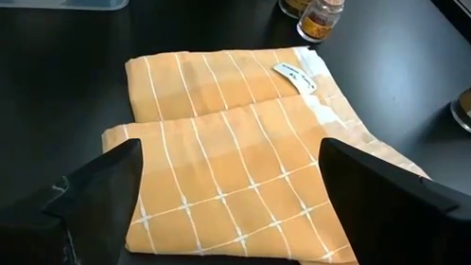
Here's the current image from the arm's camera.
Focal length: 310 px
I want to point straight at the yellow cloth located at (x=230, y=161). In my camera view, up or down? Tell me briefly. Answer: Down, in the camera frame.
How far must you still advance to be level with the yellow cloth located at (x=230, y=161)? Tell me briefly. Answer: Looks like 5.1 in.
